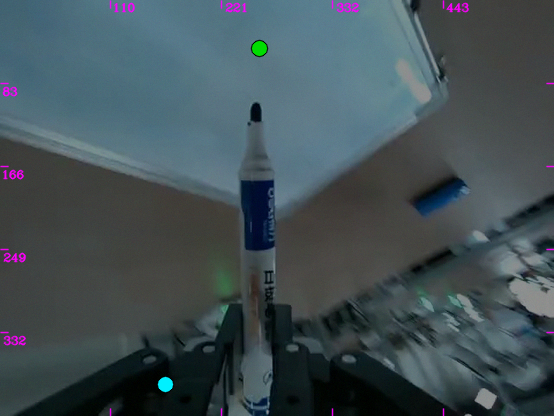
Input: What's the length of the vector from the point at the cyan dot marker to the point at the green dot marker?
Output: About 26.6 centimeters.
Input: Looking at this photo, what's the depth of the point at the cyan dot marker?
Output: Roughly 8.3 centimeters.
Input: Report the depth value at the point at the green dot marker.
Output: It's roughly 27.9 centimeters from the lens.
